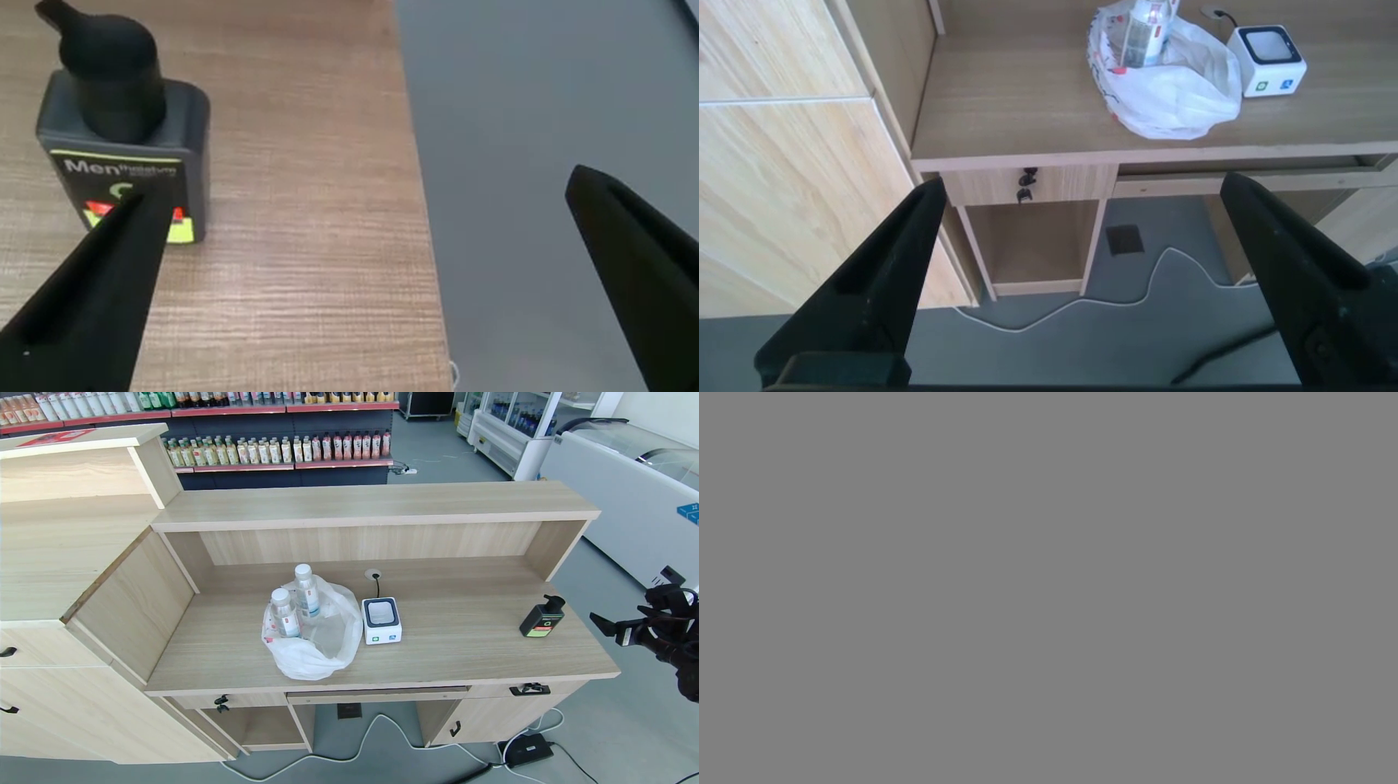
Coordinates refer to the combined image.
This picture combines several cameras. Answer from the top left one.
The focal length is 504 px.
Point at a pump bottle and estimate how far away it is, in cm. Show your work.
Location: (123, 130)
Opposite edges: (38, 120), (209, 120)
Apparent size = 209 - 38 = 171 px
Physical size ≈ 6.2 cm
Depth = focal length × physical size / apparent size = 504 × 6.2 / 171 = 18.3 cm
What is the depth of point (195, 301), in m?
0.274
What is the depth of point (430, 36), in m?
1.355
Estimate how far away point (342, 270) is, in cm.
29.7
